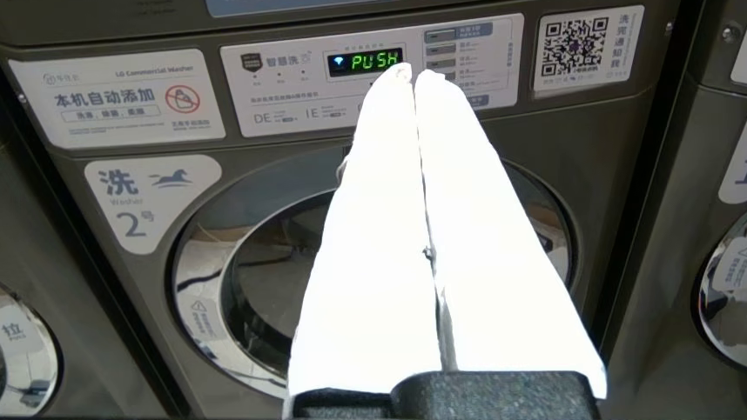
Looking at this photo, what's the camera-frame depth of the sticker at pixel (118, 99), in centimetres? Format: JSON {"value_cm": 54.9}
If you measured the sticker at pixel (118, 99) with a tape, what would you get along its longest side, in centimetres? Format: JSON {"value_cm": 18.0}
